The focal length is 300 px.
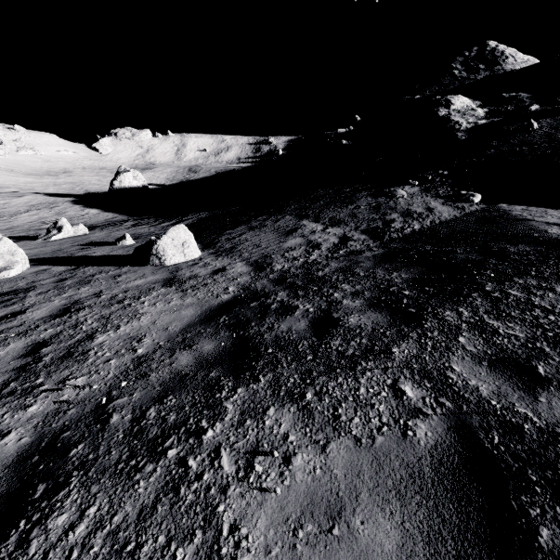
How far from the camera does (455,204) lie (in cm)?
1139

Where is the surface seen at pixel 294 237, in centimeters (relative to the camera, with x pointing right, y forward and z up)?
(48, 956, 136)

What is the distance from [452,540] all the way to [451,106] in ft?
95.6

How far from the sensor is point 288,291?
5.47m

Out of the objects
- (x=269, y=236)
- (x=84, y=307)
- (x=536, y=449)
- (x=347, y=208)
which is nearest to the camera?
(x=536, y=449)

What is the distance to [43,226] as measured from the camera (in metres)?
23.7

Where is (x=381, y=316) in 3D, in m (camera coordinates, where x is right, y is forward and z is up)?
(1.34, 3.94, -0.48)

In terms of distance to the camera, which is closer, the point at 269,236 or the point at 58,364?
the point at 58,364

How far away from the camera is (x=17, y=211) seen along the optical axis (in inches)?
1155

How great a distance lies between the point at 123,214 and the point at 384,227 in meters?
26.0

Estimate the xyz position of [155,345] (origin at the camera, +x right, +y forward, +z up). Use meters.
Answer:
(-1.74, 4.11, -0.92)

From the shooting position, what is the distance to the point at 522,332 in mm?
3177

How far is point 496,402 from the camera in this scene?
239 centimetres

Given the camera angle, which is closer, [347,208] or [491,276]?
[491,276]

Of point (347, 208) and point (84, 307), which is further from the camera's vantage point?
point (347, 208)

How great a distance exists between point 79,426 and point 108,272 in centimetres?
627

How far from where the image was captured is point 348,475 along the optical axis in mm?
1972

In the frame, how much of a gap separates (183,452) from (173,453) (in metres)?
0.08

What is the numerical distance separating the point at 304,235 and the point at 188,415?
7.73 metres

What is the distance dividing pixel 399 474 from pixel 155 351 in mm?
3204

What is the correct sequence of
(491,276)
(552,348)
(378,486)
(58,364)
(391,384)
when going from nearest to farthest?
1. (378,486)
2. (391,384)
3. (552,348)
4. (58,364)
5. (491,276)

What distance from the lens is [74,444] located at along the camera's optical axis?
2522 mm

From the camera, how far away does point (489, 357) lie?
2888 mm
